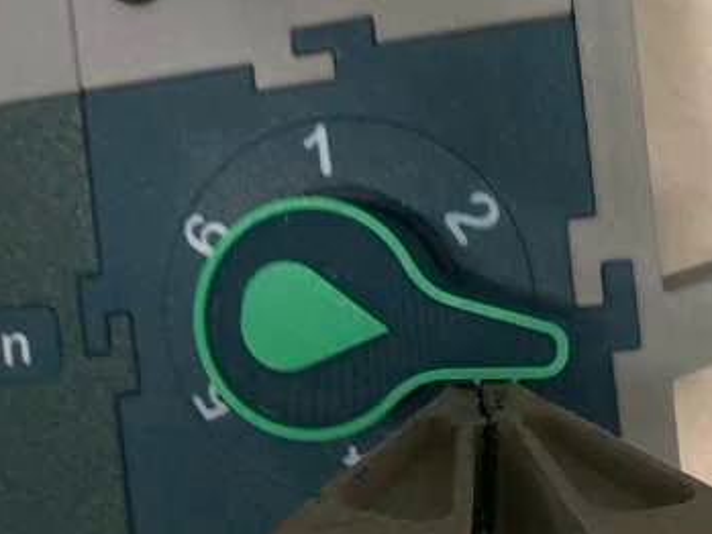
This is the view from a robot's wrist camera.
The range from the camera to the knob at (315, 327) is 0.15m.
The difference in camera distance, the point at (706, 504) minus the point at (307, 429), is -0.06m.
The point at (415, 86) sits 0.16m from the camera.
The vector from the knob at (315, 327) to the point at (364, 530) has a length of 0.06m.
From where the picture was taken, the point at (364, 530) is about 0.08m away.
